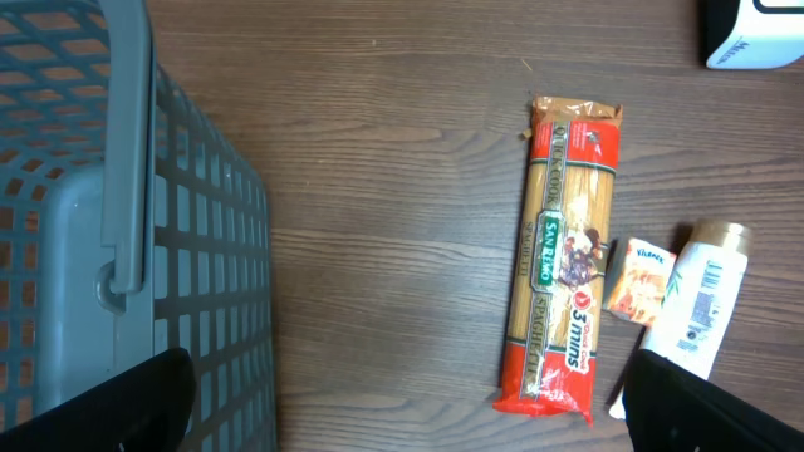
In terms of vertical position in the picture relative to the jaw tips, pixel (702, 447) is further down.
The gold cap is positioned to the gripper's right.
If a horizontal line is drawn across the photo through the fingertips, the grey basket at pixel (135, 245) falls above it.
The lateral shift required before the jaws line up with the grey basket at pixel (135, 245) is 4.1 in left.
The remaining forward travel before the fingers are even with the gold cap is 10.3 in.
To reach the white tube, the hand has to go right.
